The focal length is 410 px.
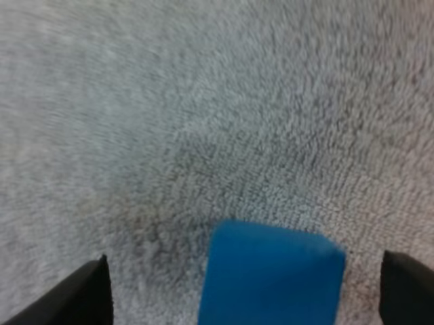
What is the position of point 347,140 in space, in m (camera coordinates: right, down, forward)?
(0.048, -0.011, 0.157)

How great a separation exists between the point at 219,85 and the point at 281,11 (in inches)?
1.41

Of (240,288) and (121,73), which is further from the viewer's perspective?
(121,73)

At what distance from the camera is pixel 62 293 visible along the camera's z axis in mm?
80

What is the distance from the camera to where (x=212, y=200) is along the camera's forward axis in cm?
16.3

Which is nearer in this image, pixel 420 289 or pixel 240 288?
pixel 420 289

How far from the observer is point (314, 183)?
0.159m

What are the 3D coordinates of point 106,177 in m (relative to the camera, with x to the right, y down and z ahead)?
(-0.046, 0.003, 0.167)

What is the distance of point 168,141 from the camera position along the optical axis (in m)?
0.164

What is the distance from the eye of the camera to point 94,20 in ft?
0.543

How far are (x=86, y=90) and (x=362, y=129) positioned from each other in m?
0.109

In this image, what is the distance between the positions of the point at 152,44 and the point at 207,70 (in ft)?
0.078

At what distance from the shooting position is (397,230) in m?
0.156

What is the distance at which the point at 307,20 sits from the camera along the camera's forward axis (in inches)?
6.19

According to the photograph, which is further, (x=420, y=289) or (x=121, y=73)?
(x=121, y=73)

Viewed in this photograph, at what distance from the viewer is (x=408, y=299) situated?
87mm

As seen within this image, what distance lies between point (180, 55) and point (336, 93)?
0.203 ft
